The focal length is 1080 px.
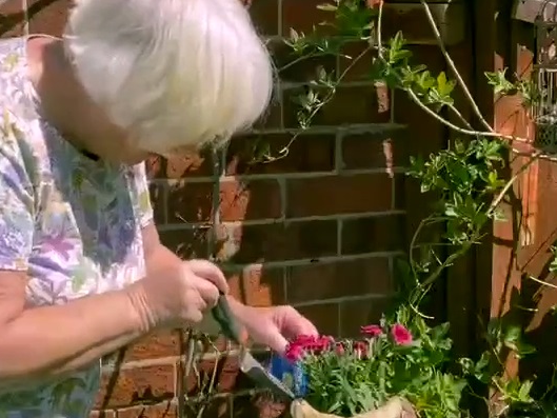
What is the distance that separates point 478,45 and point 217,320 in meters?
1.06

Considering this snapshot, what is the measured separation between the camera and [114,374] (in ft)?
7.96

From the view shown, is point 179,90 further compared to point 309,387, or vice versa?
point 309,387

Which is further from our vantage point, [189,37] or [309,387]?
[309,387]

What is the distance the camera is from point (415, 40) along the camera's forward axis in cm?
250

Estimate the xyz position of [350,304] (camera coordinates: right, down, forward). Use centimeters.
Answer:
(17, 23, 261)

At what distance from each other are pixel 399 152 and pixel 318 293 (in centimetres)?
39

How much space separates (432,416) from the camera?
238 centimetres

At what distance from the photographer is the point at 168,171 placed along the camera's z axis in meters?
2.41

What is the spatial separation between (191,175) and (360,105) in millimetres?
440

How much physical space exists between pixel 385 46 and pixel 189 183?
1.77ft

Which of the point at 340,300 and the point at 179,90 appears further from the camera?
the point at 340,300

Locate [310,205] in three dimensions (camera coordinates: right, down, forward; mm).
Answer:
(74, -7, 2535)

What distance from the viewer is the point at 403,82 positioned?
2.38 meters

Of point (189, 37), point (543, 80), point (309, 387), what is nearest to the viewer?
point (189, 37)

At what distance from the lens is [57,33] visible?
89.4 inches

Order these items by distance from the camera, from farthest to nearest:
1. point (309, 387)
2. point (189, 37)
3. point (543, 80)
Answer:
point (543, 80) > point (309, 387) > point (189, 37)

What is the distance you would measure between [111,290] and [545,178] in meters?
1.33

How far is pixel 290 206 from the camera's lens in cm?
252

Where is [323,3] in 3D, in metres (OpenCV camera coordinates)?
(0.10, -0.46, 2.45)

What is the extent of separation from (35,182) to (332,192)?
1.16 metres

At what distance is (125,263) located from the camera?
1.69m

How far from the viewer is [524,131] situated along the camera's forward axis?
251 centimetres
